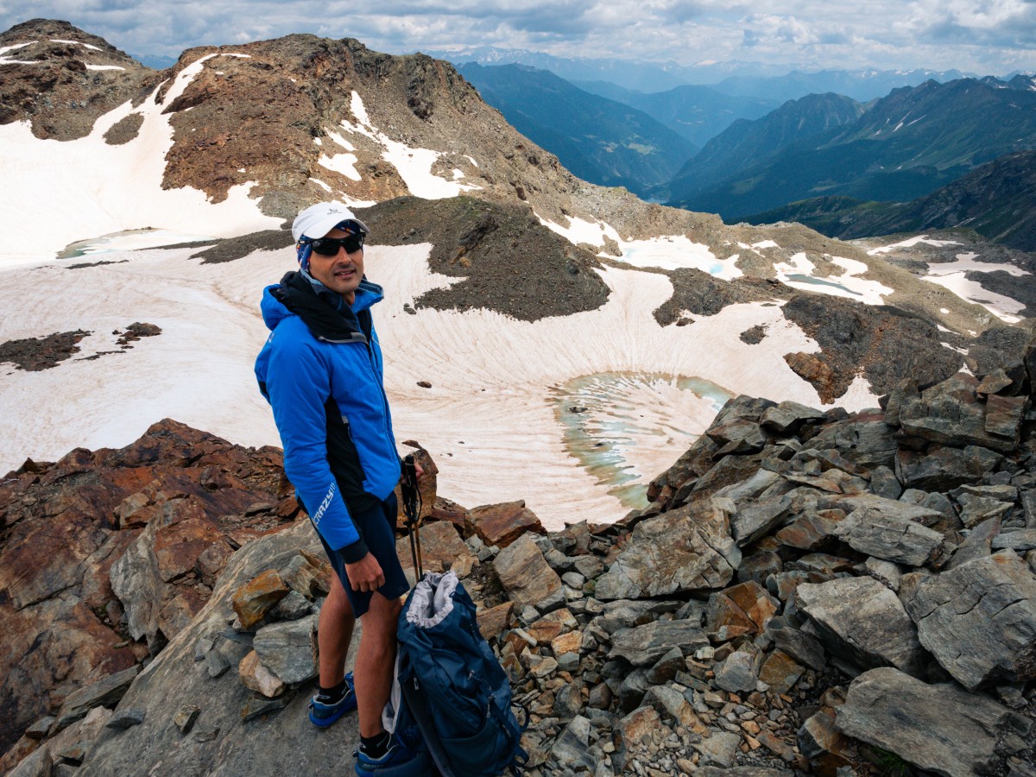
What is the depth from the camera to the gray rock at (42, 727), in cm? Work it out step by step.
Edge pixels: (25, 736), (54, 716)
Physical size across the view ≈ 41.1 cm
Size in the image = sqrt((54 - 25)^2 + (736 - 716)^2) = 35 px
Focal length ≈ 560 px
Depth = focal length * physical size / size in the image = 560 * 41.1 / 35 = 657.6 cm
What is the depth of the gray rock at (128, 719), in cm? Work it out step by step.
Edge pixels: (106, 725), (146, 711)
Physical size across the view ≈ 41.8 cm
Size in the image = sqrt((146 - 106)^2 + (725 - 711)^2) = 42 px
Depth = focal length * physical size / size in the image = 560 * 41.8 / 42 = 557.3 cm
